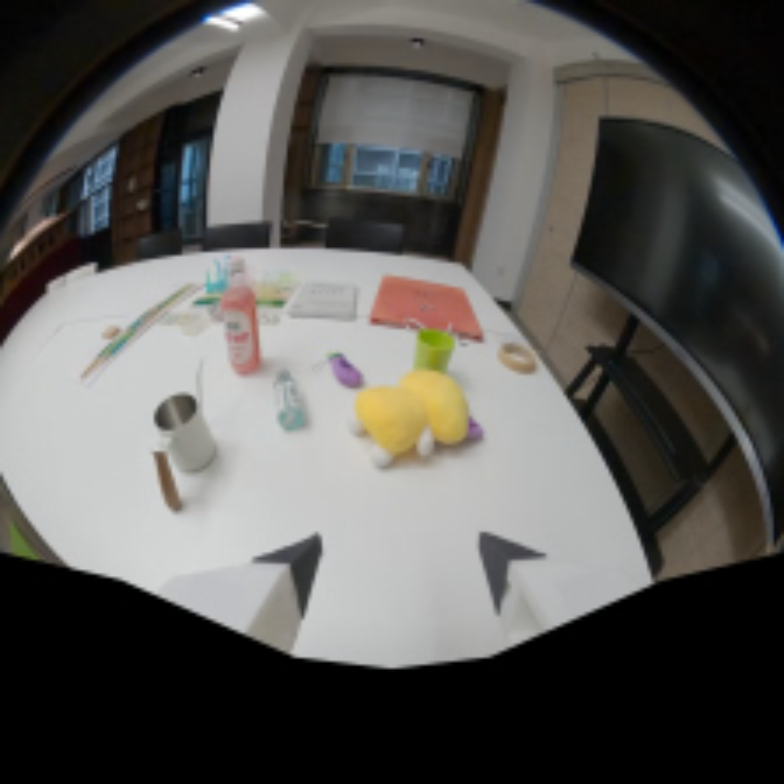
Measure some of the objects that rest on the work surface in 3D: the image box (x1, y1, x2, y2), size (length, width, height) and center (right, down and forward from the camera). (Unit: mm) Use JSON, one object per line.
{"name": "yellow plush toy", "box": [350, 371, 483, 469], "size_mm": [152, 113, 88], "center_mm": [33, 45, 436]}

